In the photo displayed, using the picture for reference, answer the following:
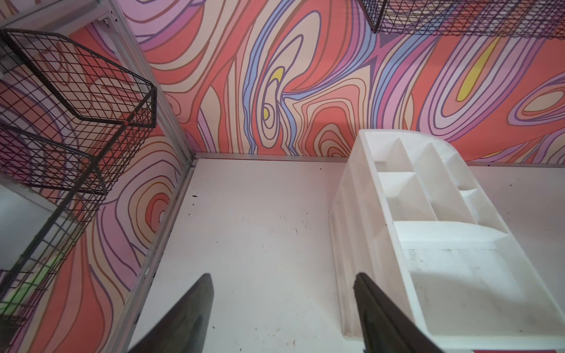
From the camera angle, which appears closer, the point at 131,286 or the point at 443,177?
the point at 443,177

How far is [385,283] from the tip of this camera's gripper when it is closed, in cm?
16.8

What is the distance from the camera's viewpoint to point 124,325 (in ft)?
1.30

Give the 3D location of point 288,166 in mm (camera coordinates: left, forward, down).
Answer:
(-14, 594, -20)

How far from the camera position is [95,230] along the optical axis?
363mm

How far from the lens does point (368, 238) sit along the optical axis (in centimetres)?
25.3

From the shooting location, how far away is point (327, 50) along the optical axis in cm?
42.2

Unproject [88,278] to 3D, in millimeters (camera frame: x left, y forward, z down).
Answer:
(350, 353, 176)

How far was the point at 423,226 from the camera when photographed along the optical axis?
0.737 ft

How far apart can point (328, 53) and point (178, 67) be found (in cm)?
33.7

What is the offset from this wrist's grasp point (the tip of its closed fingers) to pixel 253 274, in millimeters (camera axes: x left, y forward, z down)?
(65, 328, 152)

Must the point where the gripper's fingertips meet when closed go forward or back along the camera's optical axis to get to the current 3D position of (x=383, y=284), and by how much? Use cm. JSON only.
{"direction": "forward", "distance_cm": 12.0}

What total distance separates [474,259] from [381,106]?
37.4cm

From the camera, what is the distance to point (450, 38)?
392 mm

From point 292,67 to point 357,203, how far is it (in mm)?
323

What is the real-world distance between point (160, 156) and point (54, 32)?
0.30 m

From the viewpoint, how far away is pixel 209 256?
1.460 feet

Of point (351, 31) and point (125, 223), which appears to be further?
point (125, 223)

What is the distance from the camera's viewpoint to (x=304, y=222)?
0.49 meters

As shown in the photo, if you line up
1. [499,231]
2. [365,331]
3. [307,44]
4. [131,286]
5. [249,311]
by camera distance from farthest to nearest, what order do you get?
[131,286]
[307,44]
[249,311]
[499,231]
[365,331]

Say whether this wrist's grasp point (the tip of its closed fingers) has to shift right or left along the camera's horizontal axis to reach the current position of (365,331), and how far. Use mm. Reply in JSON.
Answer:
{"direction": "right", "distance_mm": 35}

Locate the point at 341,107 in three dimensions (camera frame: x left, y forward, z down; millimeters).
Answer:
(-151, 517, -161)

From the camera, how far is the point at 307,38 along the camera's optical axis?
1.335 feet

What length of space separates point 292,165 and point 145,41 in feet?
1.43

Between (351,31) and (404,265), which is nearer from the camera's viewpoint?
(404,265)

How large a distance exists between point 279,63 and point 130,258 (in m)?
0.53

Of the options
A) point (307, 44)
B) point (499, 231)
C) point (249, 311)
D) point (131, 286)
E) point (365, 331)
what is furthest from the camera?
point (131, 286)
